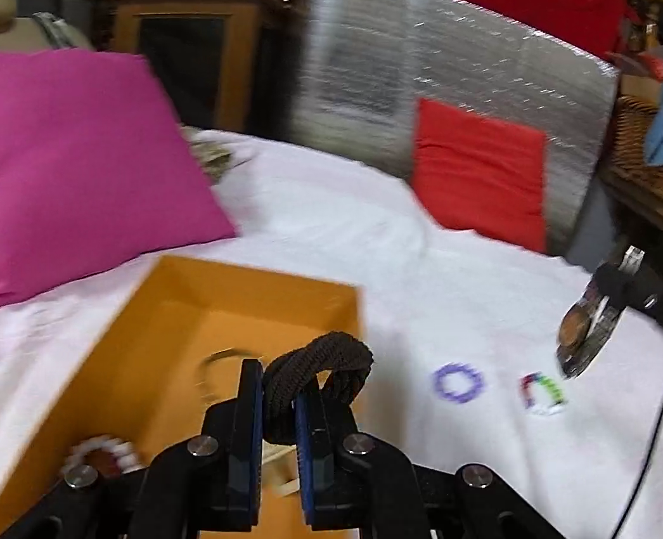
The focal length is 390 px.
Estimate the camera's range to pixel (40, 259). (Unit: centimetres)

~34 centimetres

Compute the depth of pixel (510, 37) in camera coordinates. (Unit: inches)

~35 inches

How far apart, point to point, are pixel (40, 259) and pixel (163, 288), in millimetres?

~150 millimetres

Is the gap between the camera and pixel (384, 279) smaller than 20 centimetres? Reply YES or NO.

NO

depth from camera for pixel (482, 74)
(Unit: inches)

~38 inches

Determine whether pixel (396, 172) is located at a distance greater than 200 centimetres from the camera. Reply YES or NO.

NO

